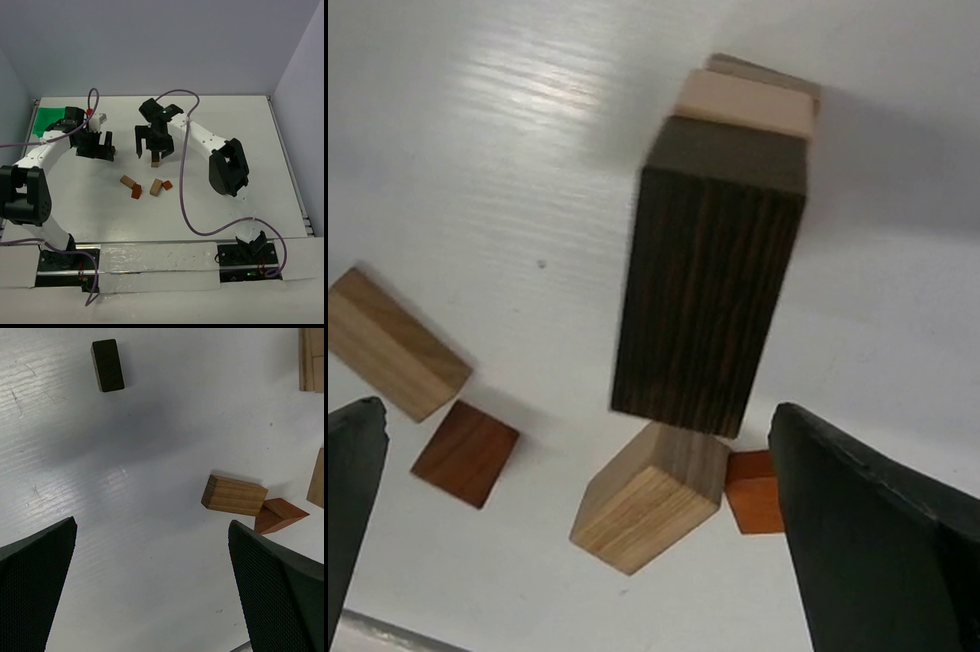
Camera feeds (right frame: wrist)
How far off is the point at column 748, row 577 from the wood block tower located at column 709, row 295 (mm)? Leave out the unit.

205

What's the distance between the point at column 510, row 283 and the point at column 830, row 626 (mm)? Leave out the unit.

156

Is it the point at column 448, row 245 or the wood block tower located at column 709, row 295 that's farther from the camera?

point at column 448, row 245

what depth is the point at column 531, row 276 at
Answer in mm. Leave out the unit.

226

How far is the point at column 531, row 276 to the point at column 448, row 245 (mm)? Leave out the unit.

30

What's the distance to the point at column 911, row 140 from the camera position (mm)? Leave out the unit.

180

